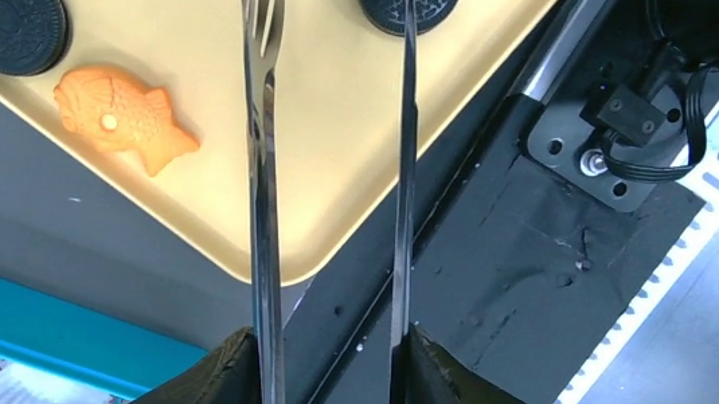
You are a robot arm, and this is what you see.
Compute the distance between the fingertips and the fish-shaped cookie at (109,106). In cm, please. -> 15.2 cm.
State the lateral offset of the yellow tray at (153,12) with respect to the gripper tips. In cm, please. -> Left 7.9 cm.
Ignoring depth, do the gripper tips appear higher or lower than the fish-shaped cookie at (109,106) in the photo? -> Lower.
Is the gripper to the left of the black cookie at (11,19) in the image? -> No.
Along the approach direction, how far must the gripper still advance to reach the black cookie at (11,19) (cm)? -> 14.0 cm.
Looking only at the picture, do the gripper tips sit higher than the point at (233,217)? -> No.
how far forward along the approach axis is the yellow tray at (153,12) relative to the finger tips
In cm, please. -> 15.4 cm.
